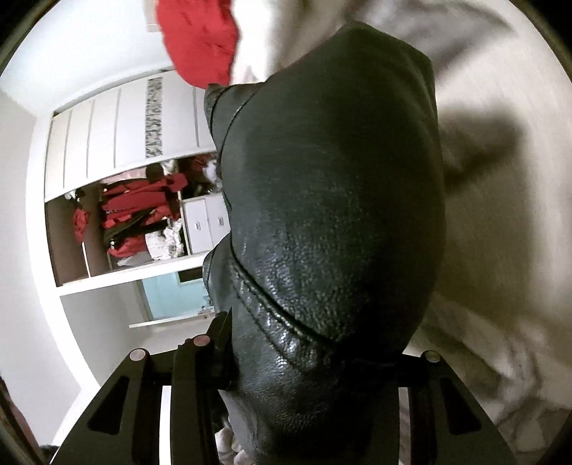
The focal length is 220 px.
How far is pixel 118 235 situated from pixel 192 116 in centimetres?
160.5

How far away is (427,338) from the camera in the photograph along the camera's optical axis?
0.203 metres

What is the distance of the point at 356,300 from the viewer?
66mm

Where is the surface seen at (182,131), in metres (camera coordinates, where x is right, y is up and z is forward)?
(-0.828, 0.936, 1.530)

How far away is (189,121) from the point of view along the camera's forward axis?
5.042 feet

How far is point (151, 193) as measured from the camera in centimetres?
202.6

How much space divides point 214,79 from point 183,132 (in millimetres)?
852

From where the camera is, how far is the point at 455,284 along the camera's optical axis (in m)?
0.165

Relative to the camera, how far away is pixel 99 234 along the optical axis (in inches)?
78.32

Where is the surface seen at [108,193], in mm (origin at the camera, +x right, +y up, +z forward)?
(-2006, 579, 1916)

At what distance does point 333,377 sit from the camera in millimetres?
65

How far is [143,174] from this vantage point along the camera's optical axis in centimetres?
196.8

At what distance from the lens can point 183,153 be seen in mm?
1553

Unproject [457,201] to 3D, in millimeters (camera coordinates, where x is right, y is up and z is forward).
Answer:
(159, 38, 150)

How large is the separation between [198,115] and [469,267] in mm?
1996
